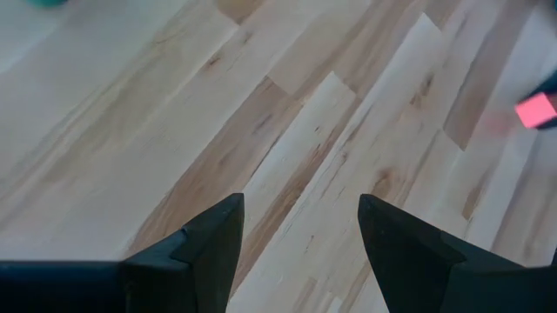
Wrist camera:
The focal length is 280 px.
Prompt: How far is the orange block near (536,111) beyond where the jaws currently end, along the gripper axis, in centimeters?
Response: 24.6 cm

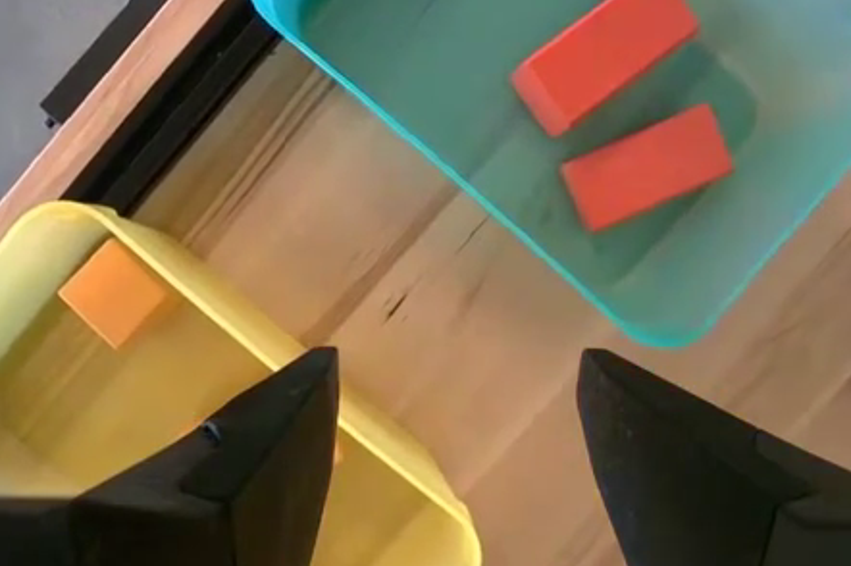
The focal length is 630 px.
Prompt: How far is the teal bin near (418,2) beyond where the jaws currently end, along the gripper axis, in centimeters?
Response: 17.7 cm

